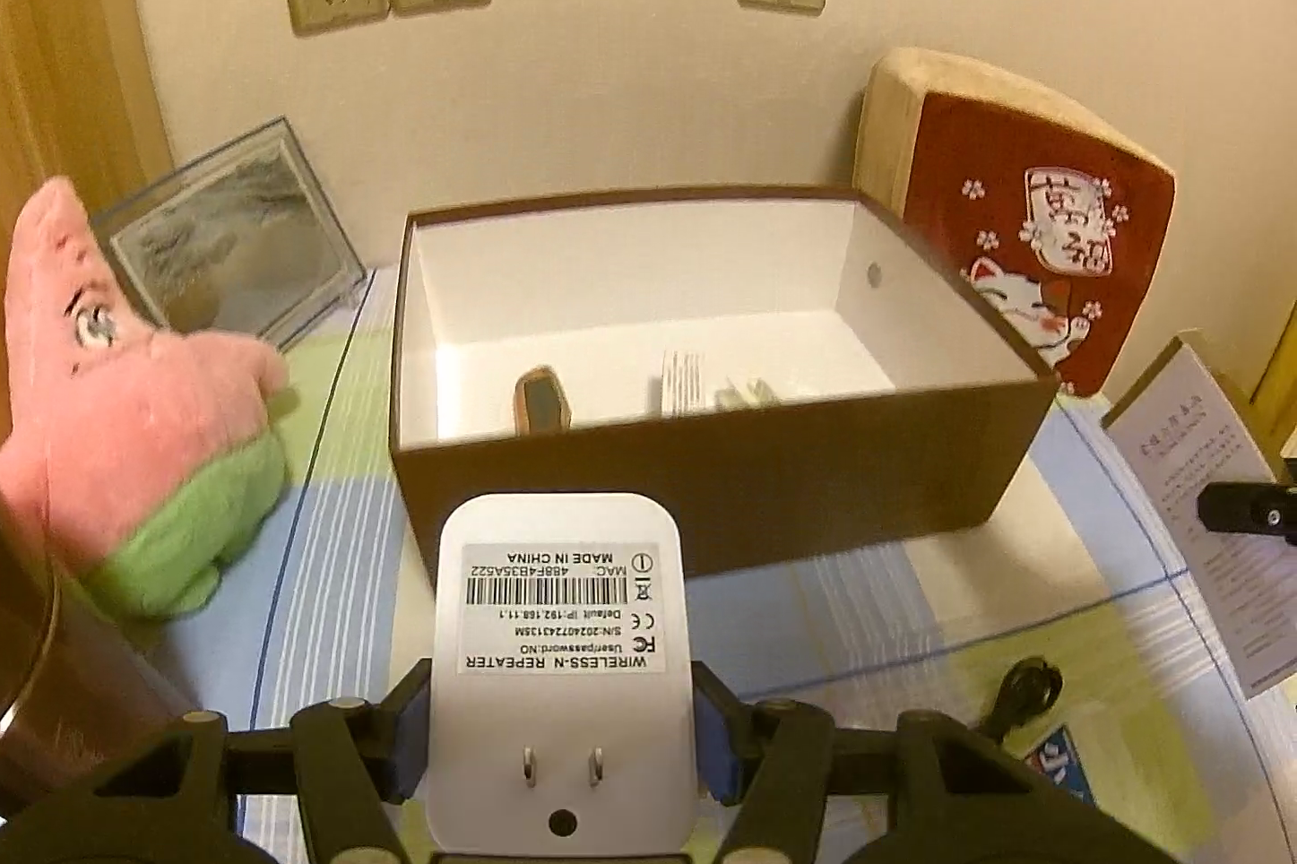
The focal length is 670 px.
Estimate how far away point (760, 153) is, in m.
0.557
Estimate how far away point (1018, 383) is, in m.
0.274
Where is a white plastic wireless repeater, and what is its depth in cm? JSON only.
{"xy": [560, 660], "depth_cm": 13.5}
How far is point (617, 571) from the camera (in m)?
0.145
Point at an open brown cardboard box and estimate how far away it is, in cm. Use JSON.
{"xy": [760, 489], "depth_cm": 30.1}
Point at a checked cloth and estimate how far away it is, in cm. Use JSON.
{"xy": [894, 606], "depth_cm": 33.4}
